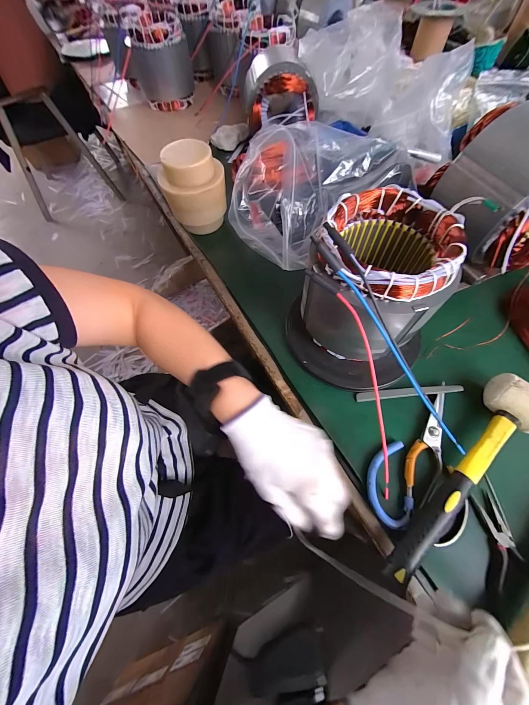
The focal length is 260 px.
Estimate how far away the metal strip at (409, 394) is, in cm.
34.4
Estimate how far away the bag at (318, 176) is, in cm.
45.7
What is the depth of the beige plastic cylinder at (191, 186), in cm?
46.7
